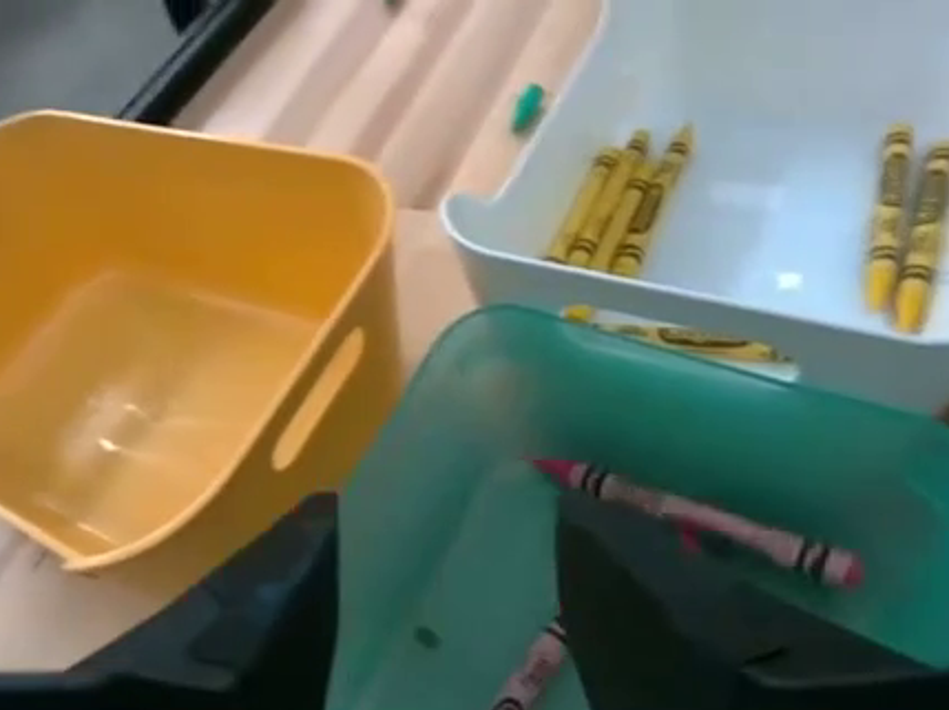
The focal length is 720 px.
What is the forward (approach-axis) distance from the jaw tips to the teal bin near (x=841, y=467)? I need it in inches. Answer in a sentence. Counting only the direction the gripper points, the teal bin near (x=841, y=467) is ahead of the jaw tips by 2.3in.
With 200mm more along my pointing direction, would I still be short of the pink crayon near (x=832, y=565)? No.
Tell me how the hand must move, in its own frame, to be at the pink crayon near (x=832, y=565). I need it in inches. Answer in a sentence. The hand-frame displacement from the fingertips to the pink crayon near (x=832, y=565) is 4.2in right, 1.9in down and 2.6in forward.
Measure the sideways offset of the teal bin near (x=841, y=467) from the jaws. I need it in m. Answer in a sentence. The side-to-side move that centers the gripper on the teal bin near (x=841, y=467) is 0.098m right.
